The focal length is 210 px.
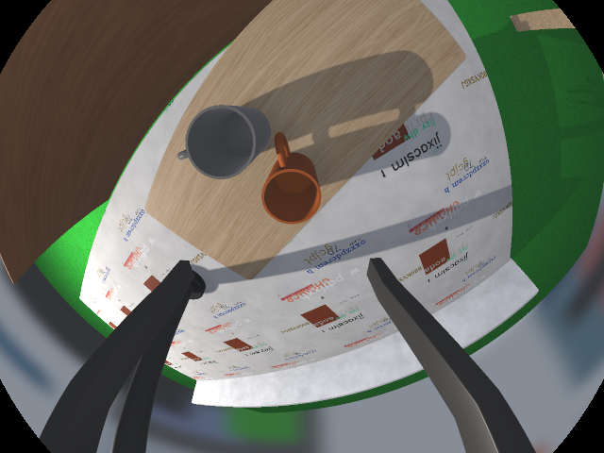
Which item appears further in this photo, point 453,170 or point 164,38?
point 164,38

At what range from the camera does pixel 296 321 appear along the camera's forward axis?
1.646 ft

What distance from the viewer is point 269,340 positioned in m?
0.557

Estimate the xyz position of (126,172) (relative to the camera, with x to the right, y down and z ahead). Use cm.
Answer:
(-33.5, -10.4, 29.5)

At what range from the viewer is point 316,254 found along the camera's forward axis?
389 millimetres

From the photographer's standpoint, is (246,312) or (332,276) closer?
(332,276)

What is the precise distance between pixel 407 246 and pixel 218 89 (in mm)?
431

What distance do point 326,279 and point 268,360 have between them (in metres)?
0.464

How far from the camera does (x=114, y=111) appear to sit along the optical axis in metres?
0.432

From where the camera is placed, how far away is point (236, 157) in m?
0.282

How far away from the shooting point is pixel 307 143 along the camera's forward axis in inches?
11.31

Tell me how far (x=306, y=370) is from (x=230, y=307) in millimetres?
406

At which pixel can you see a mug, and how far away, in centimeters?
[291, 186], 31.7 centimeters

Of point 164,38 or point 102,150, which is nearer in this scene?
point 164,38

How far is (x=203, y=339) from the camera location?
57.8 cm

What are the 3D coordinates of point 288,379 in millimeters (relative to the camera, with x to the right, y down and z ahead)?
(-51, 573, 641)

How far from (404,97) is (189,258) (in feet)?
1.609

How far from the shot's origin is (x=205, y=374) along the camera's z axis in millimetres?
789
